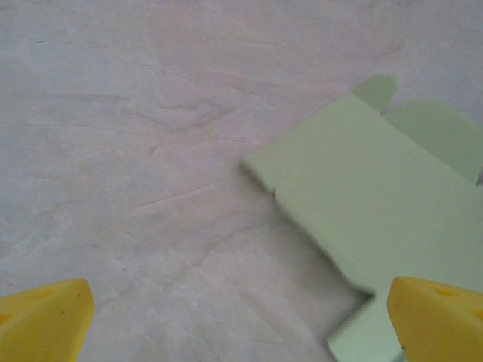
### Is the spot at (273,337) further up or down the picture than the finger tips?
down

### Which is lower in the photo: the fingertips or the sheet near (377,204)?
the fingertips

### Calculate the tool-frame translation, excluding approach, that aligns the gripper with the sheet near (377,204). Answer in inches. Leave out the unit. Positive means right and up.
4.6, -2.1

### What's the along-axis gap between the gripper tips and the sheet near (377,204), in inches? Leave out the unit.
5.7

